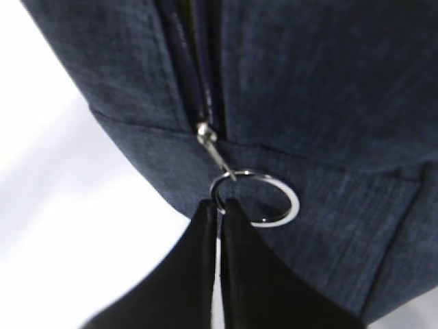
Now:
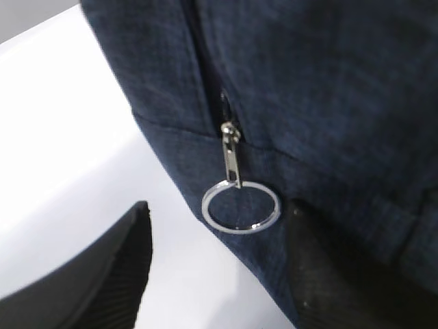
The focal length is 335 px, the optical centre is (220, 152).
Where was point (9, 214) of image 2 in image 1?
[5, 127]
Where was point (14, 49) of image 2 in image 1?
out of view
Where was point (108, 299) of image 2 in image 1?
on the gripper
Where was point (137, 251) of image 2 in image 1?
on the gripper
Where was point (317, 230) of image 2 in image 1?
on the gripper
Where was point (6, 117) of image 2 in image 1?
out of view
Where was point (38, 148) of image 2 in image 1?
[26, 66]
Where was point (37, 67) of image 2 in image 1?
out of view
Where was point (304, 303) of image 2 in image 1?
on the gripper
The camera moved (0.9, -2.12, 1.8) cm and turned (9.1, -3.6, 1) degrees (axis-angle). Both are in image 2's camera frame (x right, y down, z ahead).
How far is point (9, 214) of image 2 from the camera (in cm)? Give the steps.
Same point in image 1: (5, 127)
Lens distortion: small
With the camera's turn undone = (5, 127) rotated by (-9.1, 3.6, -1) degrees = (33, 184)
Disparity in y = 184 - 214 = -30 px
Pixels from centre = 184 - 152 = 32 px
Depth = (focal length × move down - pixels from centre × move ahead) / disparity = (335 × (-2.12) - 32 × 1.8) / (-30) = (-710.2 - 57.6) / (-30) = -767.8 / (-30) = 25.6 cm
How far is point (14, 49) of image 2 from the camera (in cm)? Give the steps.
Same point in image 1: out of view, so can't triangulate
Estimated depth ≈ 53.1 cm
